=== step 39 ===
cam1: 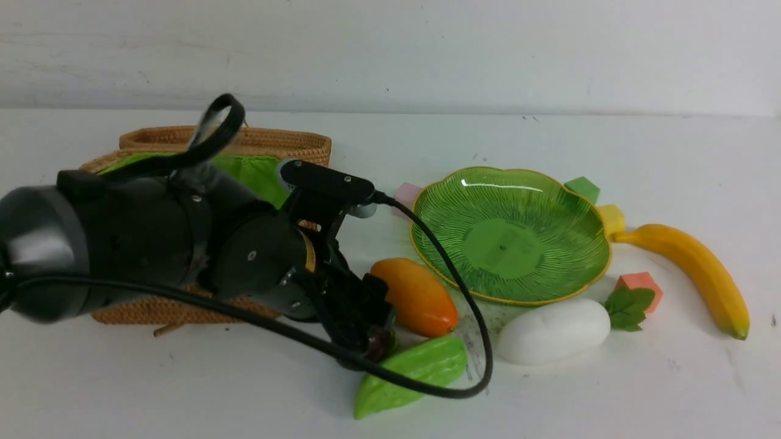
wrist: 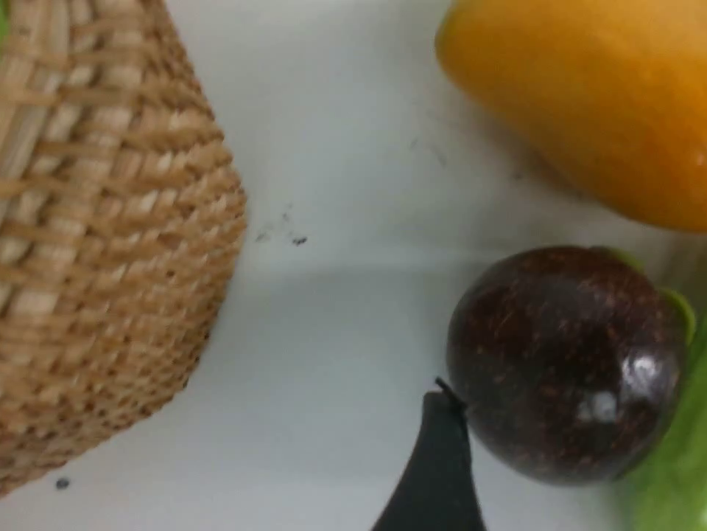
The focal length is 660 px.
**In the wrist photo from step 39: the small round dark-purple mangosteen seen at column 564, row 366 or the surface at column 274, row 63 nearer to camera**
It looks like the small round dark-purple mangosteen seen at column 564, row 366 is nearer.

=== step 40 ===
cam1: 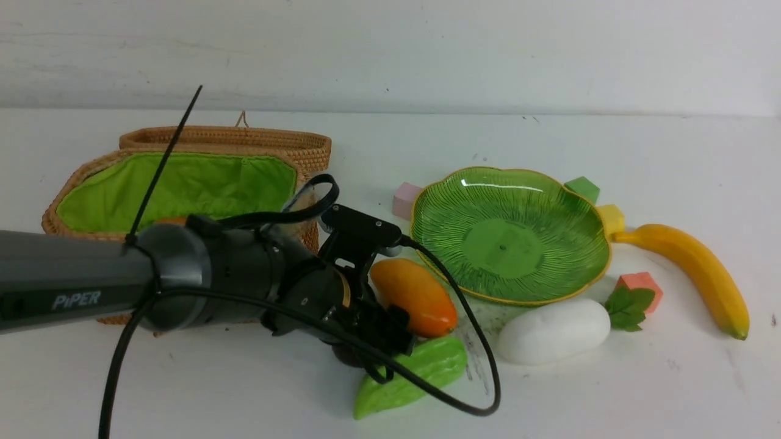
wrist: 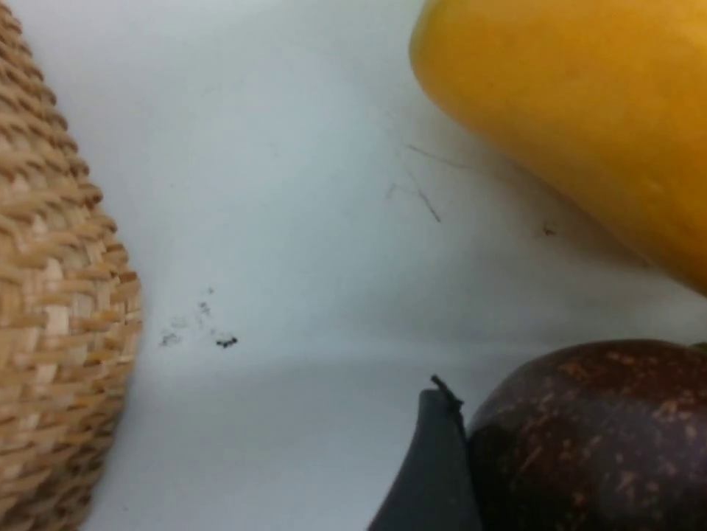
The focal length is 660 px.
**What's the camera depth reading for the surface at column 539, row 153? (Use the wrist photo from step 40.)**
Close to 11.6 cm.

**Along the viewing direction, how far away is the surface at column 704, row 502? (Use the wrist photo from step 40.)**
Close to 8.0 cm.

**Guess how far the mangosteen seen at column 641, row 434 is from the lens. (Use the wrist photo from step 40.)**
About 8.6 cm from the camera.

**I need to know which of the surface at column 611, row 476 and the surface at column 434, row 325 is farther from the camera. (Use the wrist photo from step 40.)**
The surface at column 434, row 325 is further away.

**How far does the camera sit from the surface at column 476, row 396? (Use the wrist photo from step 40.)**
It's roughly 15.0 cm from the lens.

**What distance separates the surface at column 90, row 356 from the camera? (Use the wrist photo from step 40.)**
It's about 13.2 cm away.

